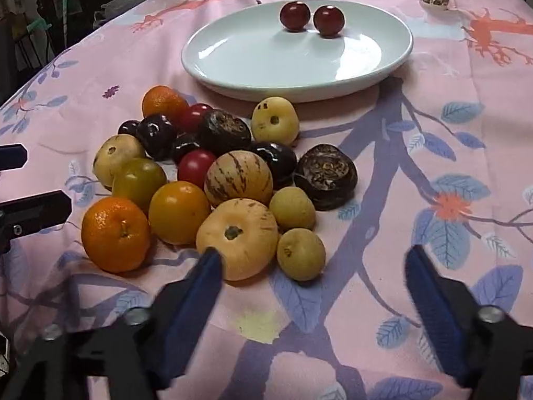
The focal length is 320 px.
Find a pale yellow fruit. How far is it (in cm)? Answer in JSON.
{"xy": [120, 149], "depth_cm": 21.4}
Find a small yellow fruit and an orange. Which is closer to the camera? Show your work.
Small yellow fruit: pixel (274, 115), depth ≈ 23.0 cm
Orange: pixel (114, 227), depth ≈ 15.5 cm
Compare the depths: 15.5 < 23.0
Closer to the camera: orange
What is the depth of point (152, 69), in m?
0.368
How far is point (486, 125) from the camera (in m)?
0.250
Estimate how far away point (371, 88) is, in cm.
30.3
